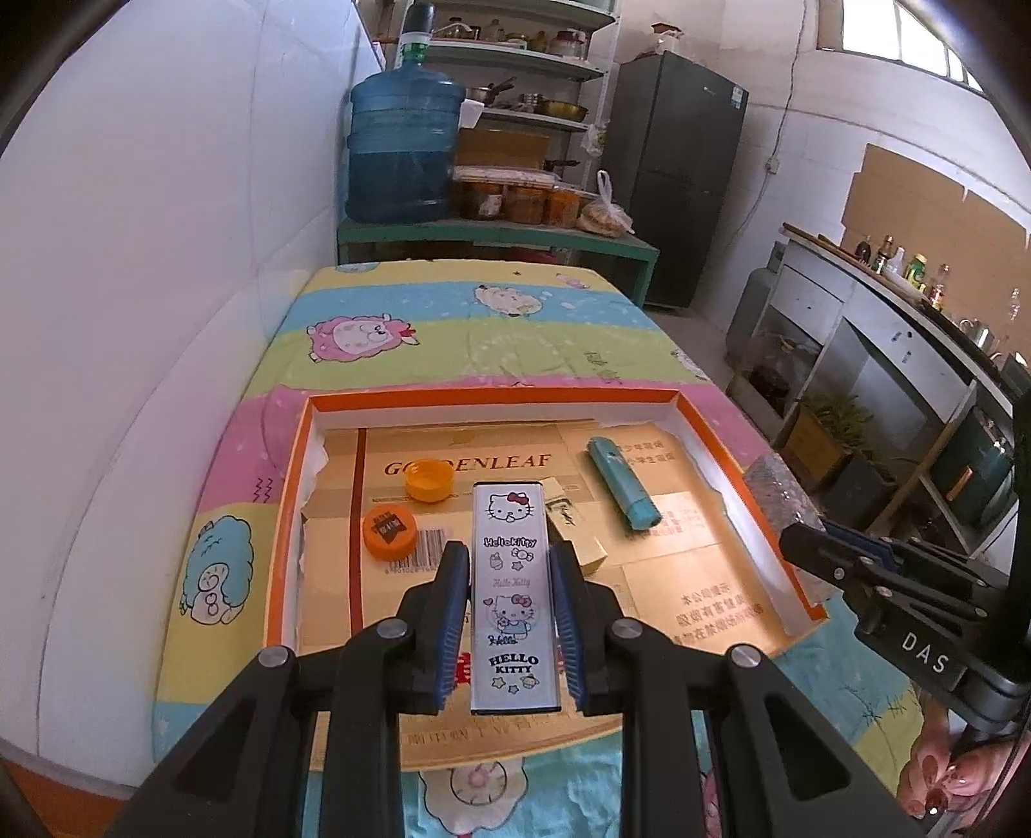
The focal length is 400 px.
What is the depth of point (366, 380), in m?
0.33
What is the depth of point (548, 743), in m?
0.14
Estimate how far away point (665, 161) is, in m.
1.43
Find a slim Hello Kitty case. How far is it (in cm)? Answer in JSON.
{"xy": [511, 592], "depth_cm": 11.5}
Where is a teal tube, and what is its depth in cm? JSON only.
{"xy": [622, 484], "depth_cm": 25.2}
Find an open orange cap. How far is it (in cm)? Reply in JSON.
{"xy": [428, 479], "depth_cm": 23.4}
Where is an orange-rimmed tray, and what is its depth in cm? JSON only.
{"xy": [489, 395], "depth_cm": 28.5}
